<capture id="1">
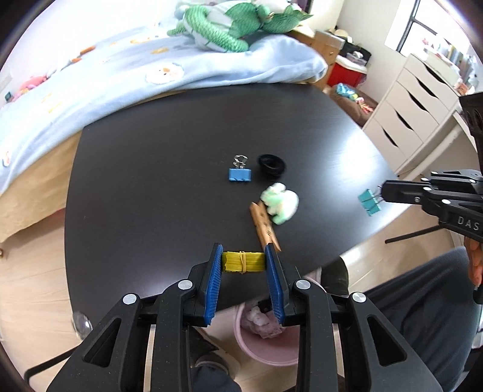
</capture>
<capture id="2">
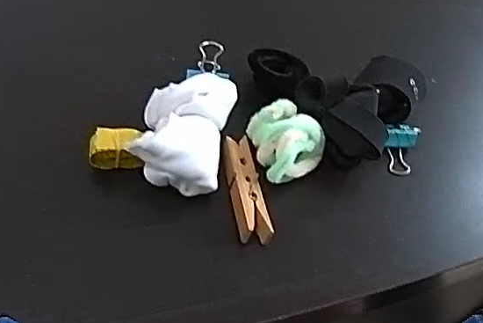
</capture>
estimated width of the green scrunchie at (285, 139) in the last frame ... 38 mm
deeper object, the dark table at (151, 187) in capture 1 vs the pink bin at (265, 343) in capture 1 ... the pink bin
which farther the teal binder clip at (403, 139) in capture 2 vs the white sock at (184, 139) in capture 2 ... the teal binder clip
